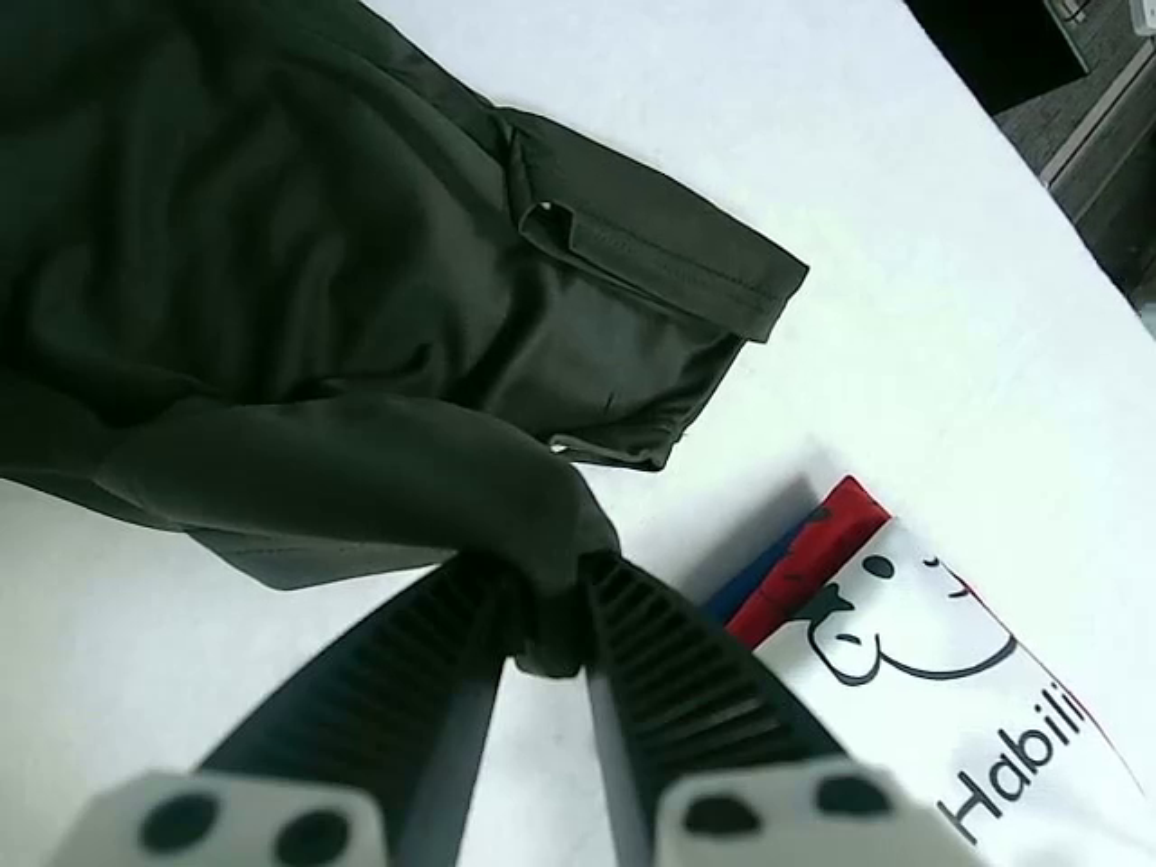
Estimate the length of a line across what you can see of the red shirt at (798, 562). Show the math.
True size ≈ 2.0 cm
Endpoints: (785, 549), (822, 586)
Size in pixels = √((822 - 785)² + (586 - 549)²) = 52 px
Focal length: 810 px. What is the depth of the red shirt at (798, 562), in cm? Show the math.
Distance from the camera = focal length × true size / size in pixels = 810 × 2.0 / 52 = 31.2 cm
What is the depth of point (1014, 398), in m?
0.38
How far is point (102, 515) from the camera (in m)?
0.27
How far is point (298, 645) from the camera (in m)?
0.28
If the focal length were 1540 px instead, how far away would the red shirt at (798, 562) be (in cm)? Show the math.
Distance from the camera = focal length × true size / size in pixels = 1540 × 2.0 / 52 = 59.2 cm
